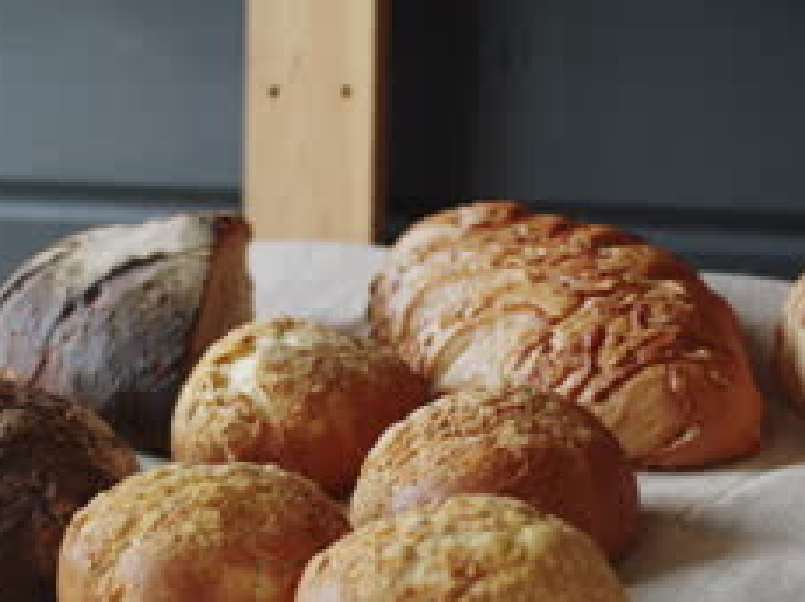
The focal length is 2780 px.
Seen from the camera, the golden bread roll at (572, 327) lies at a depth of forty-five inches.
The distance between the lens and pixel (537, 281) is forty-six inches.
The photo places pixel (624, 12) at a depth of fifty-two inches.
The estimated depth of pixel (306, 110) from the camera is fifty-five inches.
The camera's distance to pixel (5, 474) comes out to forty-one inches.
